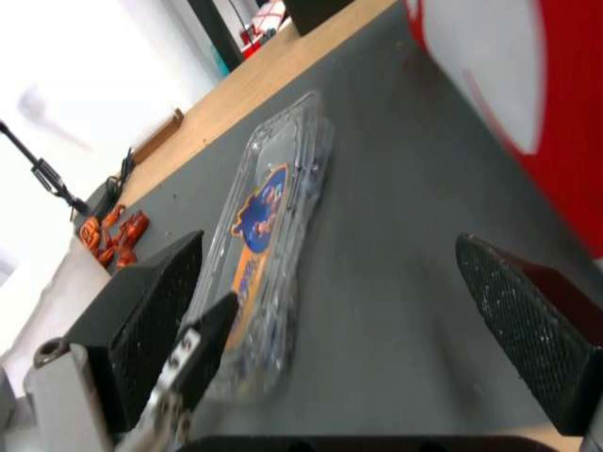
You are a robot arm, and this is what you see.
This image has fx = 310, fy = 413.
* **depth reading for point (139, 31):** 657 millimetres
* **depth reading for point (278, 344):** 224 millimetres
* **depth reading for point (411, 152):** 251 millimetres
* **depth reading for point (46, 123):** 762 millimetres
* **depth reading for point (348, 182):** 274 millimetres
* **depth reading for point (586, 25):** 90 millimetres
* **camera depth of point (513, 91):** 142 millimetres
